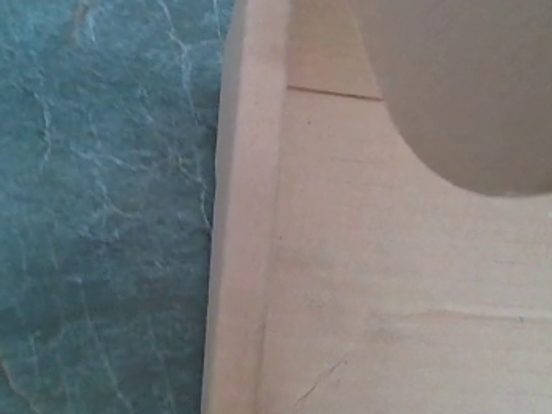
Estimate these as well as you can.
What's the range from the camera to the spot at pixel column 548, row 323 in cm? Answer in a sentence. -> From the lens, the spot at pixel column 548, row 323 is about 13.6 centimetres away.
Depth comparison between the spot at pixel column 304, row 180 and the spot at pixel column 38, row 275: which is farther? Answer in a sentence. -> Of the spot at pixel column 304, row 180 and the spot at pixel column 38, row 275, the more distant from the viewpoint is the spot at pixel column 304, row 180.
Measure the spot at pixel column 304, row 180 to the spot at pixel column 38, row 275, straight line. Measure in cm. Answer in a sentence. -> Going straight from the spot at pixel column 304, row 180 to the spot at pixel column 38, row 275 covers 5.3 centimetres.
